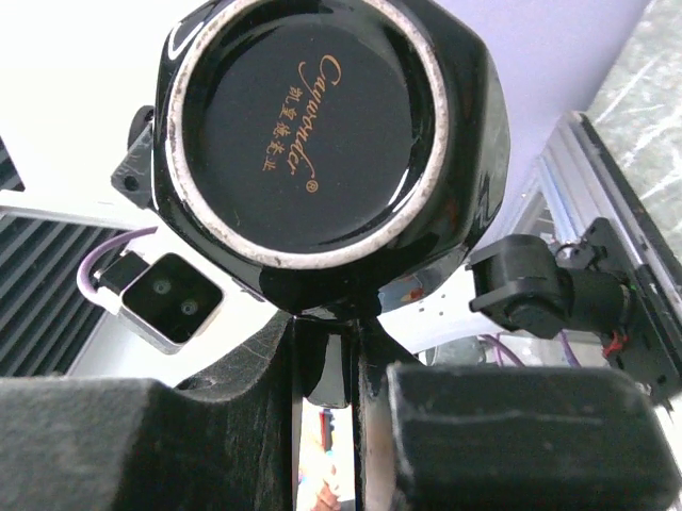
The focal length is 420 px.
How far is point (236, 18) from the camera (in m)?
0.09
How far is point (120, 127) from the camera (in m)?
0.66
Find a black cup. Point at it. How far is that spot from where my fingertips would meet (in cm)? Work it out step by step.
Where the fingertips would meet: at (340, 299), depth ~ 14.9 cm
Black cup: at (333, 133), depth ~ 9.6 cm
Ahead = object depth - fingertip depth = 9.6 - 14.9 = -5.3 cm
Right of the fingertips ~ -0.1 cm
Down from the fingertips ~ -4.4 cm
Distance = sqrt(ahead**2 + right**2 + down**2) = sqrt((-5.3)**2 + (-0.1)**2 + (-4.4)**2) = 6.9 cm
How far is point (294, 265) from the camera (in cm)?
9.0
